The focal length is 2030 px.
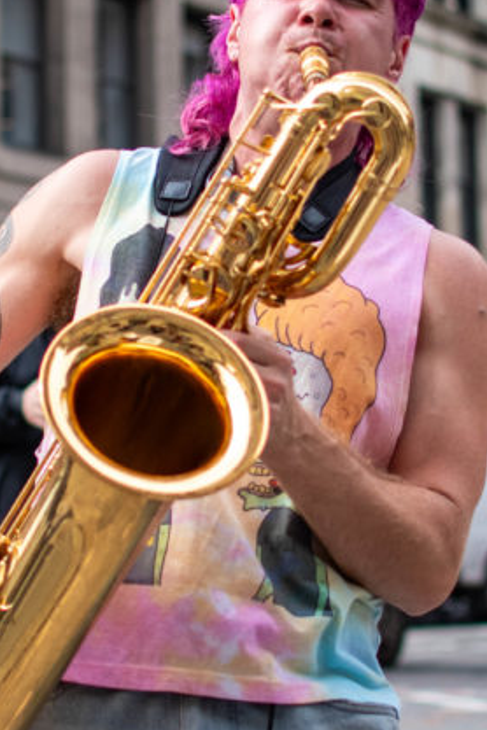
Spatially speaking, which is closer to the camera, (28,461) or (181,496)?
(181,496)

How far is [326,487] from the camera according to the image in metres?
2.28

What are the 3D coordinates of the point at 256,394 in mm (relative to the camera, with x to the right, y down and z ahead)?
(13, 31, 2090)

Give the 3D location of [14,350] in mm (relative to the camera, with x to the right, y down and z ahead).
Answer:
(-310, -19, 2746)

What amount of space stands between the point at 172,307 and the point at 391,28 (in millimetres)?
644

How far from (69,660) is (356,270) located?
2.07 ft

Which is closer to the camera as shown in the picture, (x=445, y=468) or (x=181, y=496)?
(x=181, y=496)

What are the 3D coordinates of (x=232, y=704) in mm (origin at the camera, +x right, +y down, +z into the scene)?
(-13, 399, 2378)

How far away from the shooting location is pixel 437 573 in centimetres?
243

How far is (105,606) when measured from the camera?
2.34 meters

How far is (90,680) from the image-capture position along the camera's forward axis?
7.78ft

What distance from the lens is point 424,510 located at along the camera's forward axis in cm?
242

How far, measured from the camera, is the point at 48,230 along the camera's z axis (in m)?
2.68

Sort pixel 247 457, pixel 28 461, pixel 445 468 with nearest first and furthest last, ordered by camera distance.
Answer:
pixel 247 457, pixel 445 468, pixel 28 461

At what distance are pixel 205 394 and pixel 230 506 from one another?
303mm

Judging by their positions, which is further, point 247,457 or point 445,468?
point 445,468

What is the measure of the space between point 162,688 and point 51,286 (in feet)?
2.07

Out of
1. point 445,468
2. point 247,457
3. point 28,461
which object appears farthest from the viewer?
point 28,461

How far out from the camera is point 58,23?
2648 cm

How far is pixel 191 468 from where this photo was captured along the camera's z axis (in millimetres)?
2172

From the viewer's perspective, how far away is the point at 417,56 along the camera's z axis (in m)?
35.3

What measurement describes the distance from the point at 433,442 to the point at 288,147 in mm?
446

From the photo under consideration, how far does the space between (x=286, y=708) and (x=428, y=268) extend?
596mm
